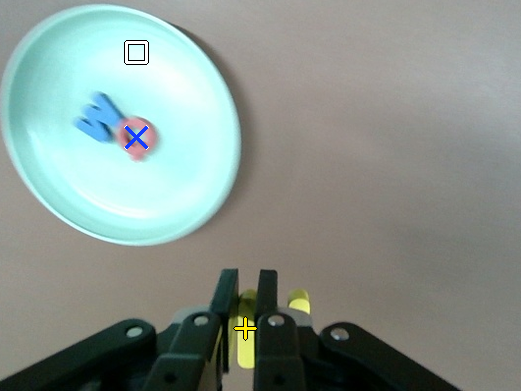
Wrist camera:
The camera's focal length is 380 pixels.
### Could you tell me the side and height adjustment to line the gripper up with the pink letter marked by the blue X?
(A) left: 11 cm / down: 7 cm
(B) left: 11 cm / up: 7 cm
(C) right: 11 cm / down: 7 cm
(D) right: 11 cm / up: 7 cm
B

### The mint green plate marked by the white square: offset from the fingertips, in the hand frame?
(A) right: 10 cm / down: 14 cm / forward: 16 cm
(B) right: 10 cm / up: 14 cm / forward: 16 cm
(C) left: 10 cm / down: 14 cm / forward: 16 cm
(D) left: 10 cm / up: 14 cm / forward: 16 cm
D

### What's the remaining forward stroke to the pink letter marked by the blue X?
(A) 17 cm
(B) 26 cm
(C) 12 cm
A

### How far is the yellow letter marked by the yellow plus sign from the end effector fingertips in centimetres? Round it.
2 cm.

